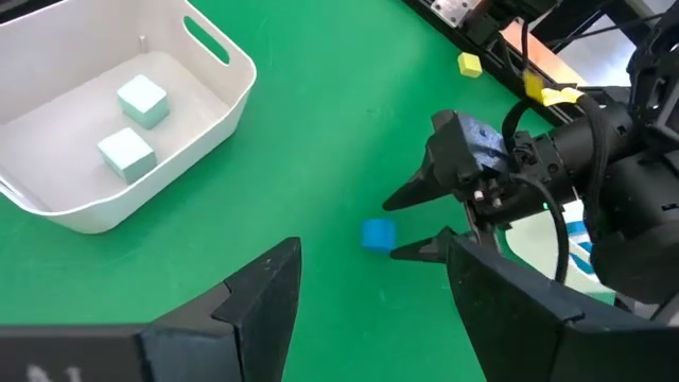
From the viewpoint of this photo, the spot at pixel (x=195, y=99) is 14 inches away.
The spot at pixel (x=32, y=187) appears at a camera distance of 11 inches.
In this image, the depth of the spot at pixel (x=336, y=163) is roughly 15 inches.
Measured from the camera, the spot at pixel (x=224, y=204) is 13 inches away.
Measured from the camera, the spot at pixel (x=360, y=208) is 15 inches away.
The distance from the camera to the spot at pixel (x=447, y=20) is 21 inches.
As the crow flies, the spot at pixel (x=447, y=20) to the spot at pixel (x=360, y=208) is 14 inches.
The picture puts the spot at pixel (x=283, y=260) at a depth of 3 inches.
